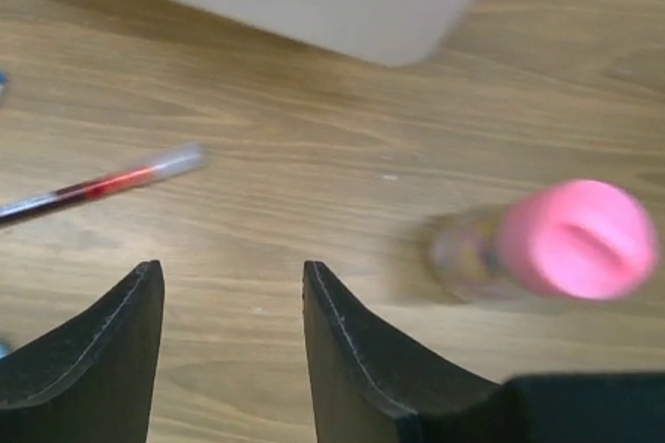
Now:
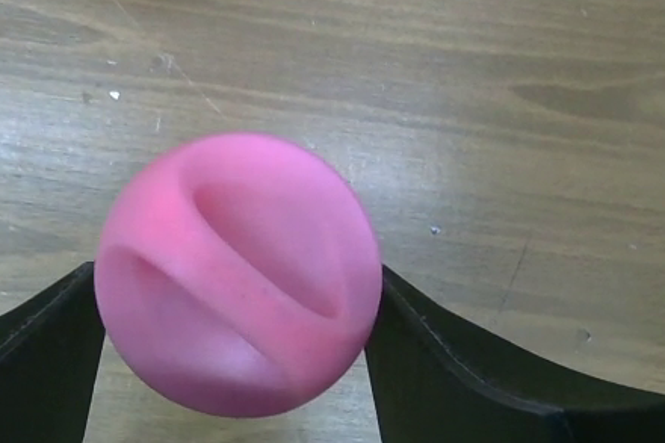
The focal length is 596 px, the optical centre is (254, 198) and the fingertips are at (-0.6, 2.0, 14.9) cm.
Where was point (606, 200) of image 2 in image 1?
out of view
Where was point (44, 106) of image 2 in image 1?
[346, 184]
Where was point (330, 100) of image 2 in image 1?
[522, 182]
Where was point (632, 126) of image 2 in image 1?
out of view
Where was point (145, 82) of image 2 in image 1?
[408, 170]
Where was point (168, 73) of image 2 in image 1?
[421, 165]
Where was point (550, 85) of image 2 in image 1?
[662, 172]
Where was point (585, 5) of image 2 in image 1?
out of view
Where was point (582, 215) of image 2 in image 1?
out of view
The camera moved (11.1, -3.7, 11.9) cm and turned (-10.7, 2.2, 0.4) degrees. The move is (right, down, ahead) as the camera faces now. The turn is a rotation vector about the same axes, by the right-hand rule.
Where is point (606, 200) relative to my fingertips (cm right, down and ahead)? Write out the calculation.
In image 1: out of view, so can't triangulate
Depth ≈ 21.2 cm
Right of the camera ≈ 12.7 cm
Down from the camera ≈ 0.1 cm
From the fingertips = (right, down, depth) - fingertips = (12.7, 0.1, 21.2) - (-0.6, 2.0, 14.9) = (13.3, -1.9, 6.3) cm
Would closing now pinch that exact spot? no
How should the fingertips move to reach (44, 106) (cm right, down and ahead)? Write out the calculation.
In image 1: (346, 184)
Lens distortion: small
Corrected for the turn = (346, 184) rotated by (10.7, -2.2, -0.4) degrees = (324, 71)
Disparity in x = 324 - 44 = 280 px
Pixels from centre = 324 - 254 = 70 px
Depth = (focal length · move right - pixels from centre · move ahead) / disparity = (596 · 11.1 - 70 · 11.9) / 280 = (6615.6 - 833) / 280 = 5782.6 / 280 = 20.7 cm
Right of the camera = (x - centre x) · depth / focal length = (44 - 254) · 20.7 / 596 = -7.3 cm
Down from the camera = (y - centre y) · depth / focal length = (106 - 198) · 20.7 / 596 = -3.2 cm
From the fingertips = (right, down, depth) - fingertips = (-7.3, -3.2, 20.7) - (-0.6, 2.0, 14.9) = (-6.7, -5.2, 5.8) cm
Would closing now pinch that exact spot? no
